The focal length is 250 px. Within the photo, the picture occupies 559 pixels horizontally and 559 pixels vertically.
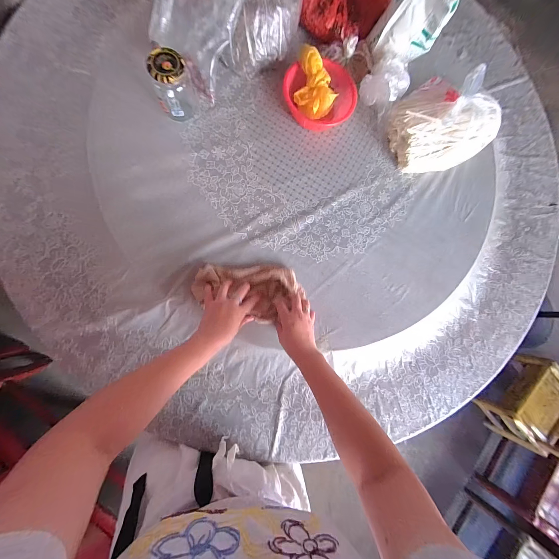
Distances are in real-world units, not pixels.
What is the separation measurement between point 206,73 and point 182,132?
0.139 m

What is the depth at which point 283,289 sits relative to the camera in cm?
56.2

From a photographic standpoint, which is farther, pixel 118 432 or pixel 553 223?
pixel 553 223

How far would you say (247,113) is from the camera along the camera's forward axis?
62.6 cm

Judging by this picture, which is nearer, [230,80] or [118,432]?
[118,432]

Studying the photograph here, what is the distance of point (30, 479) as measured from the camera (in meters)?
0.248

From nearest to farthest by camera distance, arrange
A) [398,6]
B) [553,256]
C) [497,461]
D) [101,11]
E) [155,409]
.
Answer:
[155,409] < [398,6] < [101,11] < [553,256] < [497,461]

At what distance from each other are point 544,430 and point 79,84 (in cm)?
216.8

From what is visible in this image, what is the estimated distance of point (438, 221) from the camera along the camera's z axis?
66.9cm

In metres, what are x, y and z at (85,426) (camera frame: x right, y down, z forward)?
(-0.237, 0.179, 0.304)

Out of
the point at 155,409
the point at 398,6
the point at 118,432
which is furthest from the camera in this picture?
the point at 398,6

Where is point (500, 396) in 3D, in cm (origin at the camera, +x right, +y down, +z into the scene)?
(115.1, 60.8, 129.4)

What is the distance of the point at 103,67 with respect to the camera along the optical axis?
603 mm

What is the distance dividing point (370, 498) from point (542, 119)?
114.8cm

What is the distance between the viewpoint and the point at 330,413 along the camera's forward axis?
1.397 feet

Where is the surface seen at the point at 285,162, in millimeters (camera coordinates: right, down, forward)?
(16, -296, 627)

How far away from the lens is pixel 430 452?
1.440 meters

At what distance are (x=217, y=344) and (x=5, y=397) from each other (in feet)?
3.933

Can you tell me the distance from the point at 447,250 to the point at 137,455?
3.040 ft

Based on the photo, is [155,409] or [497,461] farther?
[497,461]

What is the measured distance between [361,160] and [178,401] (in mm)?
743

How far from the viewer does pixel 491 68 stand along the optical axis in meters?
0.787

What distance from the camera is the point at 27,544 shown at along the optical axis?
0.588 ft
